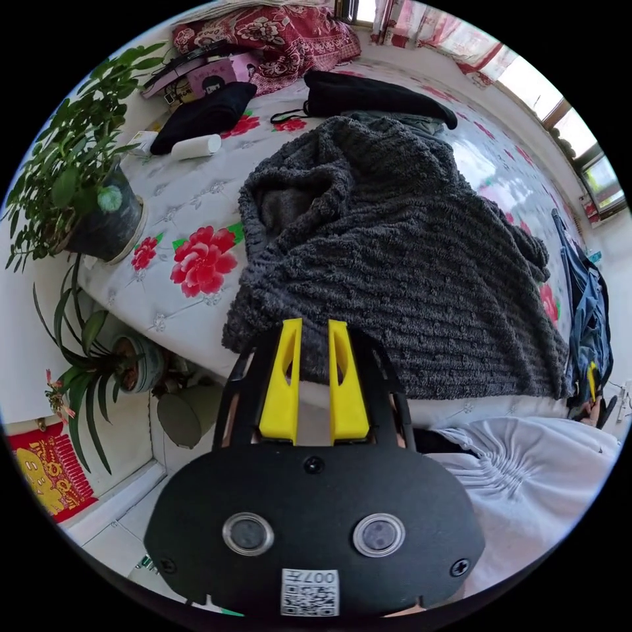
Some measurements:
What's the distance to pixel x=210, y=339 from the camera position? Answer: 24.0 cm
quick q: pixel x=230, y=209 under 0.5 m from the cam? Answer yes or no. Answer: Yes
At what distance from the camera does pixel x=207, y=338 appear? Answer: 24.0 cm
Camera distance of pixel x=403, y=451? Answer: 4.8 cm
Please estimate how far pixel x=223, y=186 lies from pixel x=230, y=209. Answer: 6.7 cm
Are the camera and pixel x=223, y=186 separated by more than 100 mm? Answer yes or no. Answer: Yes
